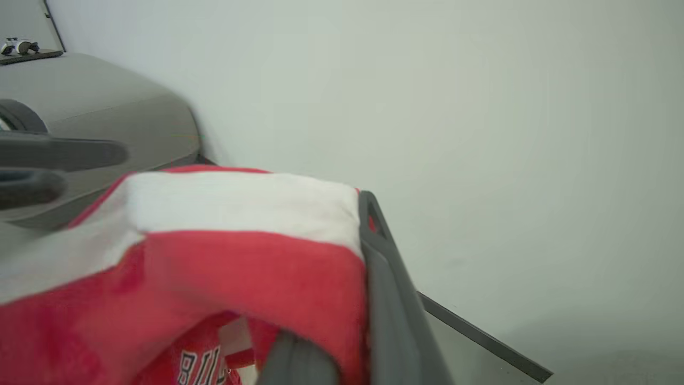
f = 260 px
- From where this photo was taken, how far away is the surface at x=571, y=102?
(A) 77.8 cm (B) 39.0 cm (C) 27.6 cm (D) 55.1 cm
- C
